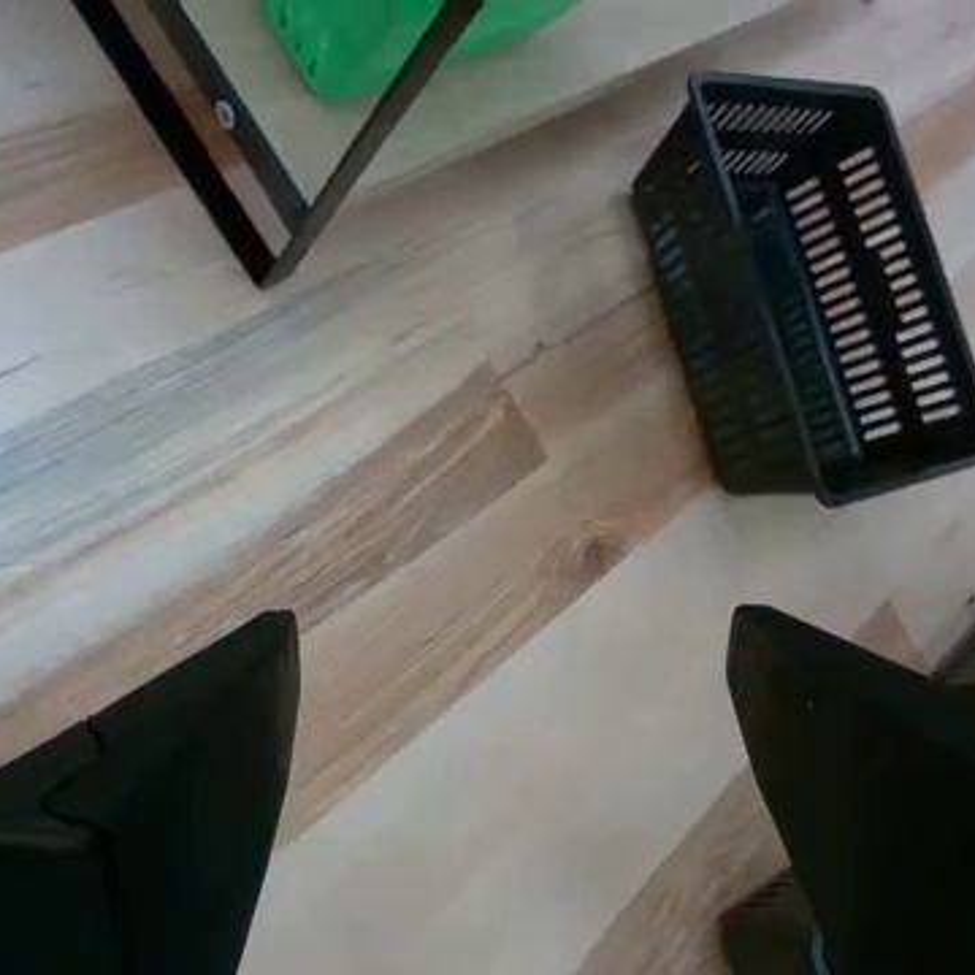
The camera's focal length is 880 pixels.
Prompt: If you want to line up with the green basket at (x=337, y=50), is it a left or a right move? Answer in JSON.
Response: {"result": "left"}

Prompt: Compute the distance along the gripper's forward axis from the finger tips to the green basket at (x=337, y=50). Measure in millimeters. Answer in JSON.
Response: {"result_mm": 144}

